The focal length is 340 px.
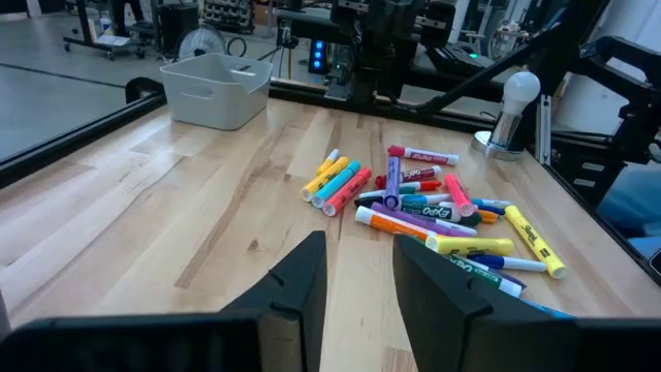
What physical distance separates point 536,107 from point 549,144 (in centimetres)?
7.5

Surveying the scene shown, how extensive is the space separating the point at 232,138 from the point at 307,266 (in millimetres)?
485

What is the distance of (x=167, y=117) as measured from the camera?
22.47 inches

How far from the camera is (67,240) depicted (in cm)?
30.6

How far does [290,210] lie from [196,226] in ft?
0.349

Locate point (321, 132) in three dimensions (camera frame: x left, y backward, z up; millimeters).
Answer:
(21, -585, 98)

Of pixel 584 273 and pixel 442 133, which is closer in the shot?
pixel 584 273

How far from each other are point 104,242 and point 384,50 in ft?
1.986

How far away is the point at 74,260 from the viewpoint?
28.8 cm

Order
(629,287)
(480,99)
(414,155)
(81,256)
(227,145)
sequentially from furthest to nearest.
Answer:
1. (480,99)
2. (414,155)
3. (227,145)
4. (629,287)
5. (81,256)

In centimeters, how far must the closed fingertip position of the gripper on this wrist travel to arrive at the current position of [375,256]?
25.7

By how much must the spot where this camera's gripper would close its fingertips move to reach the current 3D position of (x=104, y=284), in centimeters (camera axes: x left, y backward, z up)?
(19.8, -16.2, -5.9)

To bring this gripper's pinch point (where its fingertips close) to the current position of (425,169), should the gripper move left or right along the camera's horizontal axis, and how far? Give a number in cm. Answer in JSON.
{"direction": "right", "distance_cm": 13.2}

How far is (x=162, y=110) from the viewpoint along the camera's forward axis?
59.5 centimetres

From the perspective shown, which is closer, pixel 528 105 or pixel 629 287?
pixel 629 287

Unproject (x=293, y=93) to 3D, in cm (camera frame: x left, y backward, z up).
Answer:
(8.7, -73.7, 21.1)

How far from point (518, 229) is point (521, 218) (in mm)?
17

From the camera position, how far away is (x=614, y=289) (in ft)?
1.204

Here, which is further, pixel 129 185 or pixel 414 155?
pixel 414 155

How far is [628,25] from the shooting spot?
314.8 centimetres

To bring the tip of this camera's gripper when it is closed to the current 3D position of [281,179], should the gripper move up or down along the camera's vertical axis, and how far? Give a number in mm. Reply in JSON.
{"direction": "up", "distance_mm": 32}

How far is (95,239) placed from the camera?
31.1cm

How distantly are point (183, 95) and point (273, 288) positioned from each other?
544 millimetres

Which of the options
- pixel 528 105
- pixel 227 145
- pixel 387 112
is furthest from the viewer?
pixel 387 112

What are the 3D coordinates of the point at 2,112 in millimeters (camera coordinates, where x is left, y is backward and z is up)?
(2396, -2401, 557)

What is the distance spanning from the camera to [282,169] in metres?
0.470

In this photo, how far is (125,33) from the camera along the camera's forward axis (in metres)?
3.935
